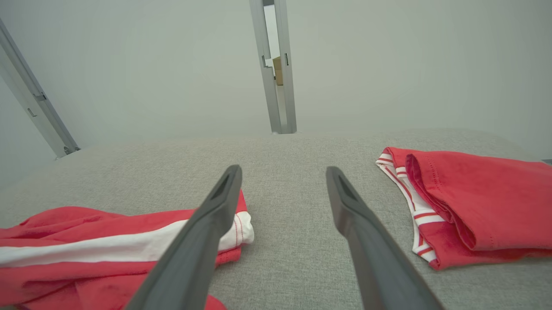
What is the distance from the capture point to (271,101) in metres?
0.744

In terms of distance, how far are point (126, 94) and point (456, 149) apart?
1028mm

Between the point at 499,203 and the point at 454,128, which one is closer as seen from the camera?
the point at 499,203

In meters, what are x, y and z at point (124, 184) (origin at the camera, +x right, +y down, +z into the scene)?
(-0.258, 0.052, 0.361)

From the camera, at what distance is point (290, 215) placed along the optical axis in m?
0.251

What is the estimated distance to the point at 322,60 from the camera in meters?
0.641

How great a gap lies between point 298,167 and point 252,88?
483 mm

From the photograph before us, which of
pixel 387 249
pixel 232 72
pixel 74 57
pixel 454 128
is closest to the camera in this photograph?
pixel 387 249

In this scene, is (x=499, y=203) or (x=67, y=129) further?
(x=67, y=129)

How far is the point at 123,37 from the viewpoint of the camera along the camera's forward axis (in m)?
0.708

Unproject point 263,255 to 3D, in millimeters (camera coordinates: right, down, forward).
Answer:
(-11, 103, 213)

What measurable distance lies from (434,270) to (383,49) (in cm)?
60.9

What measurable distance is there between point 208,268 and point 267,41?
2.292ft

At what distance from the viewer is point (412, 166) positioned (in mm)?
255

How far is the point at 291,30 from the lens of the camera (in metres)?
0.616

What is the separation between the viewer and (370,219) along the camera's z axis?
0.075m

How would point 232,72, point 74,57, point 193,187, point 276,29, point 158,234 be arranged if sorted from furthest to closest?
1. point 74,57
2. point 232,72
3. point 276,29
4. point 193,187
5. point 158,234

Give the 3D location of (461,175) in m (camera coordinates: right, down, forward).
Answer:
(0.206, 0.023, 0.227)

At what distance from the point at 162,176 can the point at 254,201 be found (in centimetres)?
18.6

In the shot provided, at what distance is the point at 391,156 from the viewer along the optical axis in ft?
0.959

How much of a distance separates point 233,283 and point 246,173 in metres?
0.167

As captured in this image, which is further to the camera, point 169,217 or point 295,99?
point 295,99

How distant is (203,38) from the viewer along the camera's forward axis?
0.670 meters
